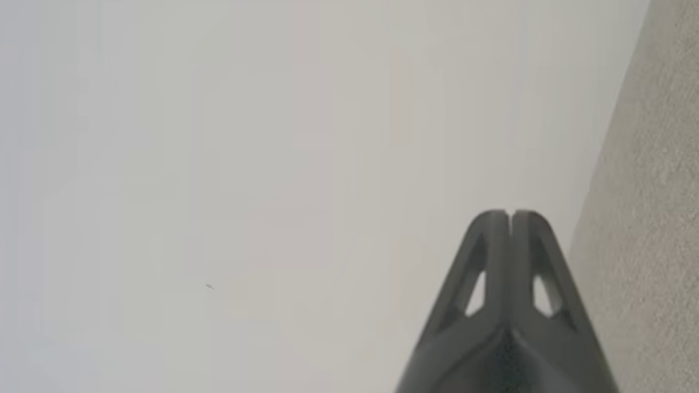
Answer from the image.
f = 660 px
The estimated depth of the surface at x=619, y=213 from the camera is 359 mm.
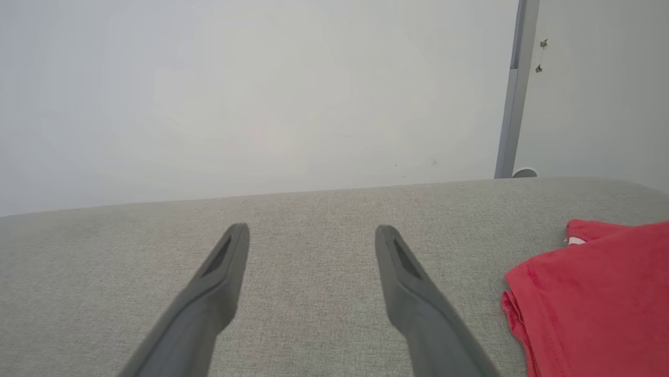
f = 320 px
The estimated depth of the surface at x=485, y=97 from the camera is 517 mm.
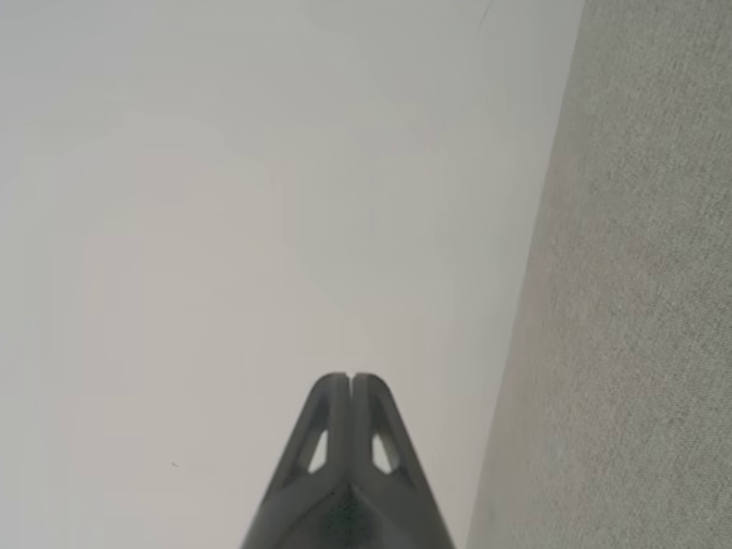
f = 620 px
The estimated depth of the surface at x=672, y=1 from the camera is 234 mm.
